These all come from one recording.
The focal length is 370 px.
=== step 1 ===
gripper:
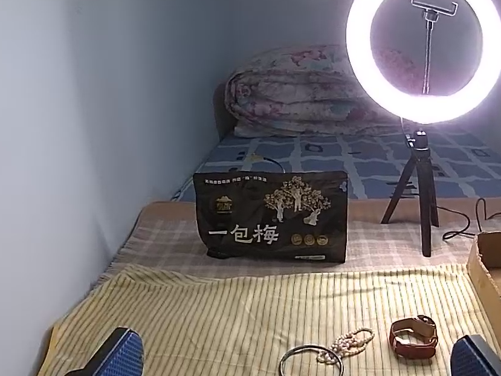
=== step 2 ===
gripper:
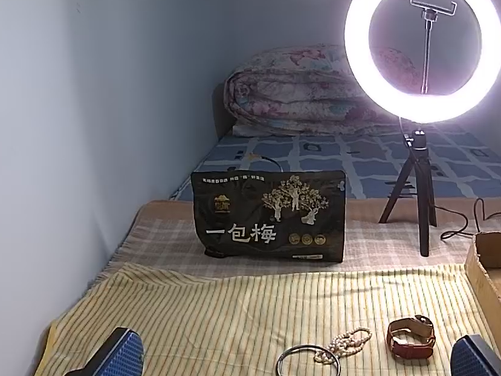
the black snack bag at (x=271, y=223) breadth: 13.5 cm.
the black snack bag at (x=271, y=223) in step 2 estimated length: 23.7 cm.
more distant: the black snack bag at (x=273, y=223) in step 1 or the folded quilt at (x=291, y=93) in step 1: The folded quilt.
